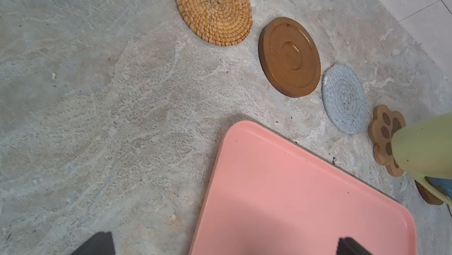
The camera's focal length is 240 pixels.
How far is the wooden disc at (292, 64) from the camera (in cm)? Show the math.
Real size ≈ 10.9 cm
Edge pixels: (273, 20), (305, 95)
Size in pixels = √((305 - 273)² + (95 - 20)²) = 82 px
Depth = focal length · real size / size in pixels = 240 · 10.9 / 82 = 31.9 cm
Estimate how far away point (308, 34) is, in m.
0.369
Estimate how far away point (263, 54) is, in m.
0.319
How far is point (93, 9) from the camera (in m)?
0.232
